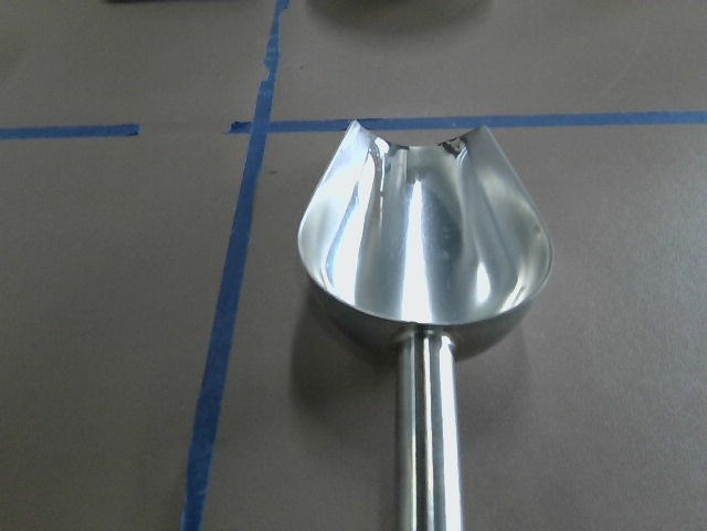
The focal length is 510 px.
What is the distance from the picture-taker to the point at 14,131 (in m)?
0.30

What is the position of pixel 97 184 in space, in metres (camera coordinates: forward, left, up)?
(0.272, 0.137, 0.042)

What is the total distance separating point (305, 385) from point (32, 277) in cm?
14.6

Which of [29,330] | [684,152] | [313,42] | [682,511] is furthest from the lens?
[313,42]

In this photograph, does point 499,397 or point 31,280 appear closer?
point 499,397

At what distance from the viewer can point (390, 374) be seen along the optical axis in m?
0.21

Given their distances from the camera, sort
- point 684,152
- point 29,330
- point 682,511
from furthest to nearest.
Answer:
point 684,152
point 29,330
point 682,511

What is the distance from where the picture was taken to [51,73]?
1.072 ft

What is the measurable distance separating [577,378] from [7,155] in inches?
12.37

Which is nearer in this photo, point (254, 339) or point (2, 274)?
point (254, 339)

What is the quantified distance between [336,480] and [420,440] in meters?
0.05

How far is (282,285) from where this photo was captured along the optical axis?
0.23m

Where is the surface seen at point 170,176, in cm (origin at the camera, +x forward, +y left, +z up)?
(26.9, 9.7, 4.6)

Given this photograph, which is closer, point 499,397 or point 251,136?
point 499,397

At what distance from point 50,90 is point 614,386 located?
0.35 metres

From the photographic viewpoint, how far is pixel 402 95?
28.8cm

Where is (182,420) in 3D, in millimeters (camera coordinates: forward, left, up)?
(203, 69, -63)

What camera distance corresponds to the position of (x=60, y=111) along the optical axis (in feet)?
1.00

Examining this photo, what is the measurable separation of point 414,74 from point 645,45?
14.1cm

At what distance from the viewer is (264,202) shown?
0.827 ft

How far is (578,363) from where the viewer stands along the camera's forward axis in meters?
0.20

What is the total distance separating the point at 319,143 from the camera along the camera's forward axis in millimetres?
274

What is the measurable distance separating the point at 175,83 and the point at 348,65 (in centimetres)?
10.6
